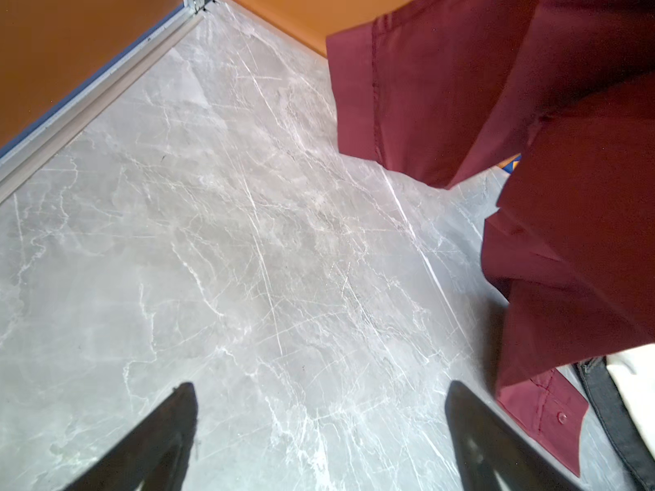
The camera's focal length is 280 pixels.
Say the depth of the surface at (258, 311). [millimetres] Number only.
274
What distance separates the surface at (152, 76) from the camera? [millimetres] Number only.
330
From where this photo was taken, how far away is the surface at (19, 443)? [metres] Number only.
0.189
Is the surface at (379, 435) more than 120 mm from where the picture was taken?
yes
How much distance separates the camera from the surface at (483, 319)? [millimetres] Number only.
368
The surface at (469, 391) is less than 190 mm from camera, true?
yes
